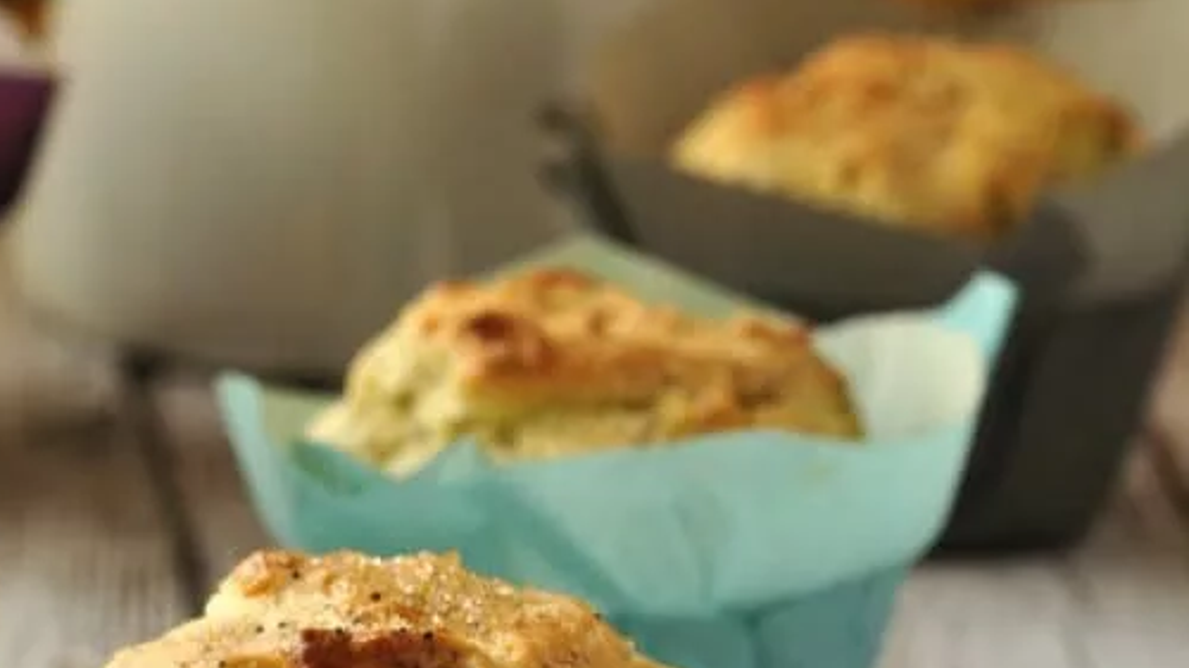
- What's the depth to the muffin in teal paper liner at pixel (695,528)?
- Depth: 597mm.
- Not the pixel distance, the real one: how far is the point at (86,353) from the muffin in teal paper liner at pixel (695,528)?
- Roughly 230mm in a straight line.
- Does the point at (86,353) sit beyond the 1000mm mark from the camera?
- No.
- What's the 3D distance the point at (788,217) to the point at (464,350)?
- approx 89mm
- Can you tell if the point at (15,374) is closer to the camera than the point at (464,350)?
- No.
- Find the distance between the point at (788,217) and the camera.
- It's about 690mm away.
